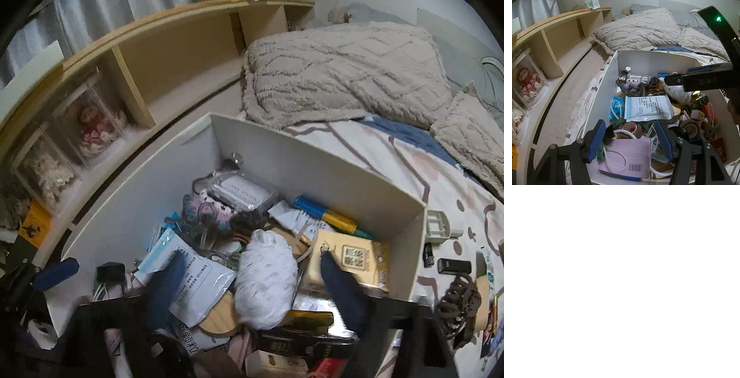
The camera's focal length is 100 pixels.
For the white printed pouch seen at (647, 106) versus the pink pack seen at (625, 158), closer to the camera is the pink pack.
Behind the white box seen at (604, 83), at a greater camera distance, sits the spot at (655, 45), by 353 mm.
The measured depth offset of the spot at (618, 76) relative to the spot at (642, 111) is 135 mm.
